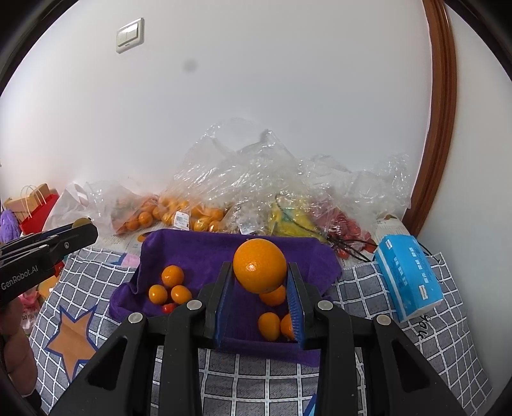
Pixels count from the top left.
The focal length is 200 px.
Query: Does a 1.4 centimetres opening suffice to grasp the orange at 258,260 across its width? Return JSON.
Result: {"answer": false}
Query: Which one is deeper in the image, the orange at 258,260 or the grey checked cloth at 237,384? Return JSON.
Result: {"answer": "grey checked cloth"}
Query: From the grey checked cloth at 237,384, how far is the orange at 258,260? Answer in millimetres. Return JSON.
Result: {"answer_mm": 216}
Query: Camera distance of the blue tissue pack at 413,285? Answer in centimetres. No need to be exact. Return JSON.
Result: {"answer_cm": 23}
